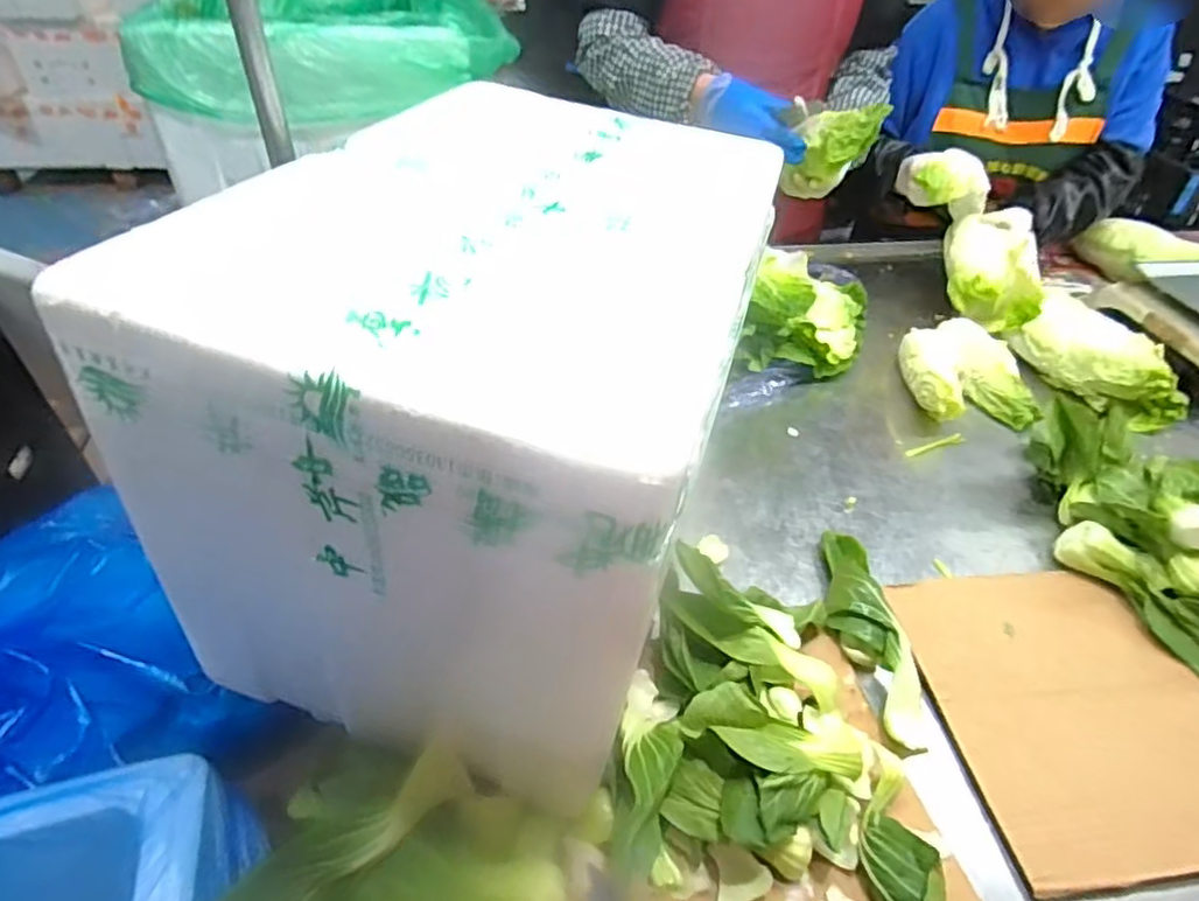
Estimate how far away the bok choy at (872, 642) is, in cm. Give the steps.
Endpoints: (822, 536), (925, 751)
True size: about 23.0 cm
Size in pixels = sqrt((925 - 822)^2 + (751 - 536)^2) = 238 px
Focal length: about 680 px
Depth = focal length * true size / size in pixels = 680 * 23.0 / 238 = 65.7 cm
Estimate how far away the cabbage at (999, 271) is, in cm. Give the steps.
Endpoints: (995, 211), (995, 334)
True size: about 19.5 cm
Size in pixels = 334 - 211 = 123 px
Depth = focal length * true size / size in pixels = 680 * 19.5 / 123 = 107.8 cm
